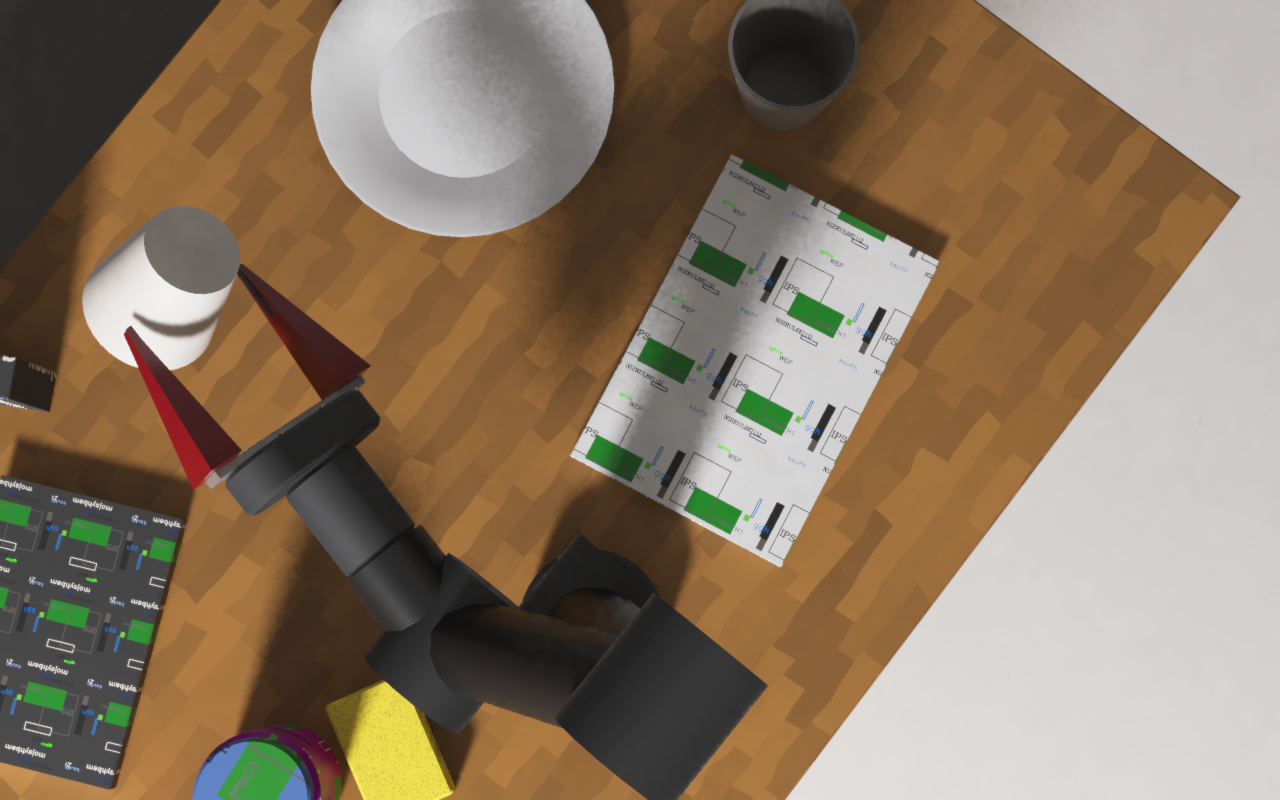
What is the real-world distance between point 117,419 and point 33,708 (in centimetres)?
20.8

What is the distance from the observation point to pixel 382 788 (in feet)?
4.30

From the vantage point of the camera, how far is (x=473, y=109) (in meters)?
1.38

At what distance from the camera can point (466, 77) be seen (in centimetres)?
138.5

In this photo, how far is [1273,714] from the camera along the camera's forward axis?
216.4cm

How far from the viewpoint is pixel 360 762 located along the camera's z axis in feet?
4.30

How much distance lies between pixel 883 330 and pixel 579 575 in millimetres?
329

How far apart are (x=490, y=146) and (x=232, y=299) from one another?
214mm

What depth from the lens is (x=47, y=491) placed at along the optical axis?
1.34 metres

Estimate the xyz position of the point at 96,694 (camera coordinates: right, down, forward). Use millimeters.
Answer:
(-375, 203, 1328)

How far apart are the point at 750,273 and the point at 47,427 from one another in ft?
1.67

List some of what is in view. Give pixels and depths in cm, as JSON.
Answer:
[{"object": "sponge", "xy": [390, 746], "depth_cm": 131.3}, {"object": "plate", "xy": [462, 107], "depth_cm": 138.2}]

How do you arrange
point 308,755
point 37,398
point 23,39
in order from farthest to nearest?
point 23,39 > point 37,398 > point 308,755

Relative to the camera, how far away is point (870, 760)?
2.16 metres

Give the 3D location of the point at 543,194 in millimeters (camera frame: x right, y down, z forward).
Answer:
(-68, -145, 1363)

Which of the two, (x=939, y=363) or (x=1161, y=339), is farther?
(x=1161, y=339)

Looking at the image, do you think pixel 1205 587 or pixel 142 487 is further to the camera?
pixel 1205 587

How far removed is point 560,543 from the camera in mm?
1353
